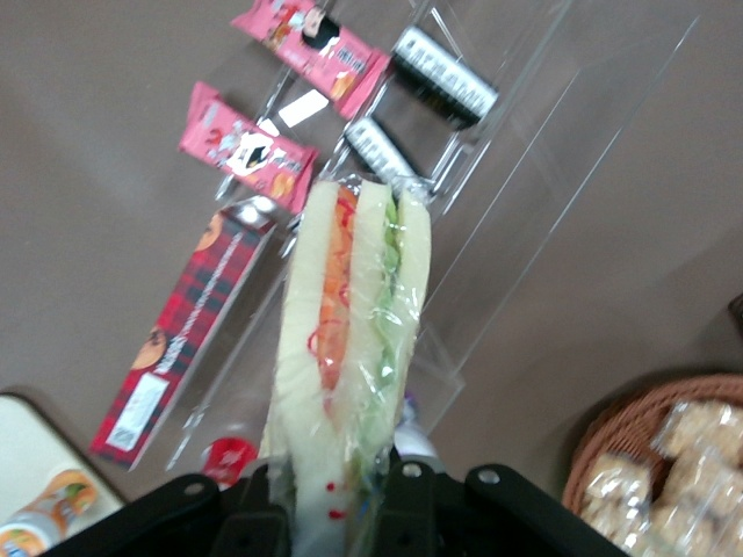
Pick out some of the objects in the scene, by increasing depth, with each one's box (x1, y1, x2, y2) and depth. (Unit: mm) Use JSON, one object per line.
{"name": "red plaid box", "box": [91, 211, 273, 468], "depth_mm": 344}
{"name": "pink snack packet", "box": [232, 0, 390, 120], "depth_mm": 358}
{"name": "pink snack packet", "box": [179, 82, 318, 215], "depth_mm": 375}
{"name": "orange white bottle", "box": [0, 470, 98, 557], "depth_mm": 427}
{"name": "clear plastic tray", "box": [143, 0, 695, 473], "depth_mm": 431}
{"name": "brown wicker basket", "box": [562, 374, 743, 514], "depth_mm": 449}
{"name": "wrapped beige snack", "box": [661, 446, 743, 518], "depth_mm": 450}
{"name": "wrapped beige snack", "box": [650, 504, 715, 557], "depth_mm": 451}
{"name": "wrapped beige snack", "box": [580, 498, 648, 551], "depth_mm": 460}
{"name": "wrapped beige snack", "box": [585, 454, 651, 506], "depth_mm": 469}
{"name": "wrapped beige snack", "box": [655, 400, 743, 466], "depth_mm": 471}
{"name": "white tray", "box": [0, 393, 123, 535], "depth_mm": 490}

